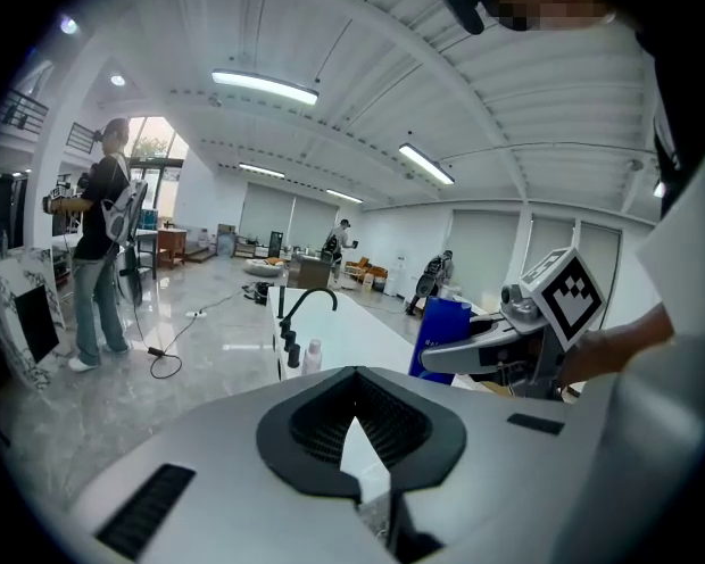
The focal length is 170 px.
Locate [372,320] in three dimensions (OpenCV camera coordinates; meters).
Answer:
(0.149, 0.287, 1.265)

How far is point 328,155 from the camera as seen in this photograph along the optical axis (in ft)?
10.29

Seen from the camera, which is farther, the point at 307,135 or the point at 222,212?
the point at 222,212

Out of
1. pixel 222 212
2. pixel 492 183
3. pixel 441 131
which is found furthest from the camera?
pixel 222 212

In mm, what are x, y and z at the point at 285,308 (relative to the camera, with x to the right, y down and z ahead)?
(-454, 183, 1120)

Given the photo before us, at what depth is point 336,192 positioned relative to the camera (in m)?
4.57

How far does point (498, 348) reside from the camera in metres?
0.13

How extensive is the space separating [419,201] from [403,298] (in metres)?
2.64

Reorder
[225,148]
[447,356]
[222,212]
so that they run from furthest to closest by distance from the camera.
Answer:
[222,212] → [225,148] → [447,356]

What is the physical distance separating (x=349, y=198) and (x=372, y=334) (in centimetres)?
463.8

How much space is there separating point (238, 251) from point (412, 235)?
540.5 cm

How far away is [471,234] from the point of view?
316.9 centimetres

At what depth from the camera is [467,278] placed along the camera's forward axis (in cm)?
318.8

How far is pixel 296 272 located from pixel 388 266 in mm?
3179

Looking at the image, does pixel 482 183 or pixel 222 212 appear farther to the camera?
pixel 222 212

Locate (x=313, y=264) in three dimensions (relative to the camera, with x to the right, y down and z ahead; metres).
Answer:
(-0.575, -0.259, 2.465)

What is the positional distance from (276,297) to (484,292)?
353.8cm

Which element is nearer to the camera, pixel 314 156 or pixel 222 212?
pixel 314 156

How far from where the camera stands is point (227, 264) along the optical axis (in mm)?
3835

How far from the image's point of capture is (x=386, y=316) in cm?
305.4

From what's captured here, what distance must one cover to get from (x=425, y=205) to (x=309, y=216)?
341.7 centimetres

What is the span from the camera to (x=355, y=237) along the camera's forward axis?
20.963ft

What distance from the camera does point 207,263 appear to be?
345.5cm
